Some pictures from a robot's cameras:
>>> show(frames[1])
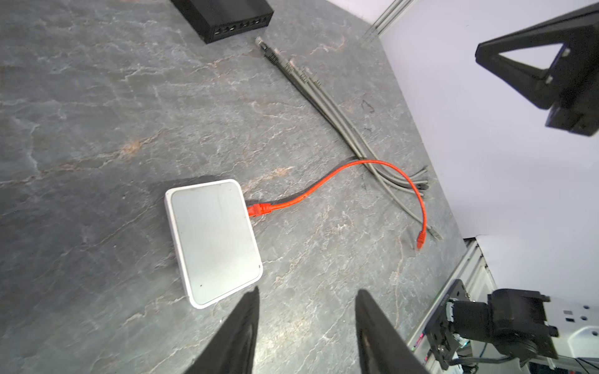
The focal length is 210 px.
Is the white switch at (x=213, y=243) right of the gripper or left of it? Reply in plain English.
From what I can see, left.

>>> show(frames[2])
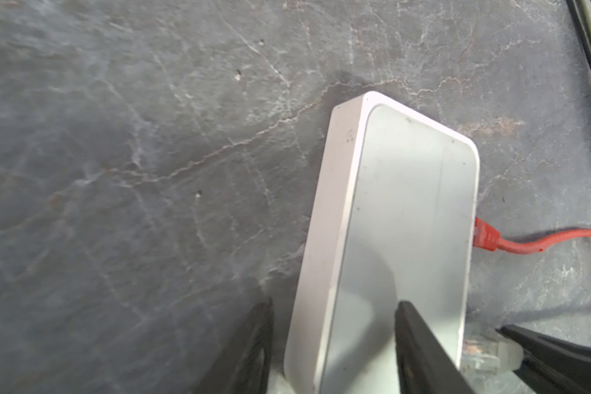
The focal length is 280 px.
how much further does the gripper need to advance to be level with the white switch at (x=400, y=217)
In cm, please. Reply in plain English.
Something like 2.3 centimetres.

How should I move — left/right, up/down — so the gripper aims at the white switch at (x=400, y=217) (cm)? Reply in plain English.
Move 2.8 centimetres right and 2.3 centimetres up to align with the white switch at (x=400, y=217).

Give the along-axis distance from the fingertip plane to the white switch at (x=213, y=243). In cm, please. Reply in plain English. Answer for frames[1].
Approximately 9.6 centimetres.

